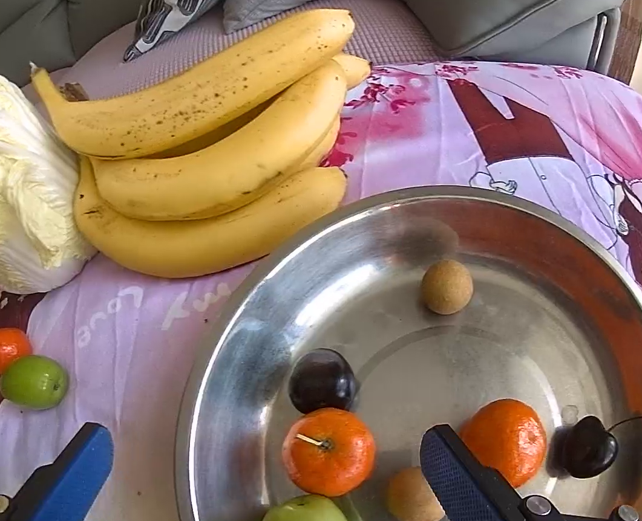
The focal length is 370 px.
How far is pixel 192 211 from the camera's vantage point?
0.188 m

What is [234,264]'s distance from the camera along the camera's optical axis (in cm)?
21.5

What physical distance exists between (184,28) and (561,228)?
54.1cm

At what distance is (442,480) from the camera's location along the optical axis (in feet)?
0.288

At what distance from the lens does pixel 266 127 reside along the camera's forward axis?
19.0 cm

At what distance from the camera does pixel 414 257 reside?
0.635 feet

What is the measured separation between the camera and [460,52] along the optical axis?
32.6cm

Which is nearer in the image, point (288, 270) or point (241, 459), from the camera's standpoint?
point (241, 459)

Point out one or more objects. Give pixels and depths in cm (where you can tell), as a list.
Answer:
- dark plum [322,381]: 15.0 cm
- cherry [584,445]
- steel bowl [221,326]: 15.8 cm

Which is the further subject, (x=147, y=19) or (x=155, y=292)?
(x=147, y=19)

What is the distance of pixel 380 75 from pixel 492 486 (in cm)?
33.4

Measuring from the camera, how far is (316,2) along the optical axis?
1.403 ft

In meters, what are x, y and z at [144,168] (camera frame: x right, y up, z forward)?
(-0.095, 0.054, 0.185)

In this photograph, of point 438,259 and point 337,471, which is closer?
point 337,471

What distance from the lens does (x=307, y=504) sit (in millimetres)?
118

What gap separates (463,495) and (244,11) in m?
0.507

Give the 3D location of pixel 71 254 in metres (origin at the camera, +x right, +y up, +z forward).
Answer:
(-0.169, 0.010, 0.213)

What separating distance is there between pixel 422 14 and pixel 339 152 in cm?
26.5
